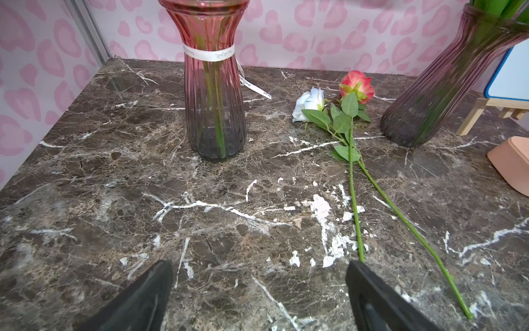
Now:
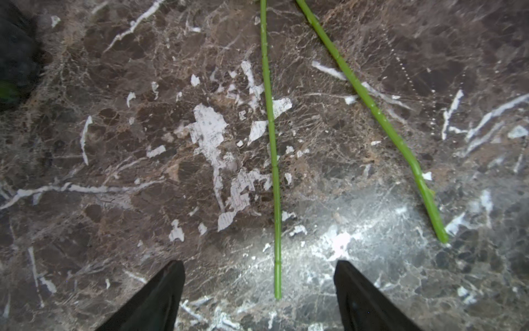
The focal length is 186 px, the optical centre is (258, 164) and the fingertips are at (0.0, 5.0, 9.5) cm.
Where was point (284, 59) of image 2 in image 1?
[359, 190]
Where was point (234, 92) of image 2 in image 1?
[334, 195]
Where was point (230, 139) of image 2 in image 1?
[332, 215]
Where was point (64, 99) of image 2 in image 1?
[244, 168]
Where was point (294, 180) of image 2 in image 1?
[370, 249]
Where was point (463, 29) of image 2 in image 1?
[439, 205]
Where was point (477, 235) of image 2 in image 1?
[490, 322]
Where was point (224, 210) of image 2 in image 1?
[327, 254]
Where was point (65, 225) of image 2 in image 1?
[220, 231]
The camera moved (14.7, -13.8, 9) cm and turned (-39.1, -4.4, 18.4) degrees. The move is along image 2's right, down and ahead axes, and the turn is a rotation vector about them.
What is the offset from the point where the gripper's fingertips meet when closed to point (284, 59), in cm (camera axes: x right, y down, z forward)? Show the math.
In image 1: (359, 190)
Lens distortion: small
Without the rotation = (359, 190) rotated by (39.1, 4.4, -18.4) degrees = (385, 0)
Parallax in x = 385 - 284 = 101 px
Pixels from centre = 385 - 258 = 127 px
Depth = (focal length * move right - pixels from centre * move ahead) / parallax = (186 * 14.7 - 127 * 9) / 101 = (2734.2 - 1143) / 101 = 1591.2 / 101 = 15.8 cm
Right of the camera: about 2.2 cm
Down from the camera: about -8.4 cm
From the fingertips = (right, down, depth) - fingertips = (2.2, -8.4, 15.8) - (0.0, 5.0, 9.5) = (2.2, -13.4, 6.3) cm
Between the fingers? no
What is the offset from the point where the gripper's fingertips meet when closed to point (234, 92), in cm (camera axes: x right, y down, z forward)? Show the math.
In image 1: (334, 195)
Lens distortion: small
Without the rotation = (334, 195) rotated by (39.1, 4.4, -18.4) degrees = (352, 21)
Parallax in x = 352 - 234 = 118 px
Pixels from centre = 352 - 258 = 94 px
Depth = (focal length * move right - pixels from centre * move ahead) / parallax = (186 * 14.7 - 94 * 9) / 118 = (2734.2 - 846) / 118 = 1888.2 / 118 = 16.0 cm
Right of the camera: about -2.1 cm
Down from the camera: about -5.8 cm
From the fingertips = (right, down, depth) - fingertips = (-2.1, -5.8, 16.0) - (0.0, 5.0, 9.5) = (-2.1, -10.8, 6.5) cm
Between the fingers? no
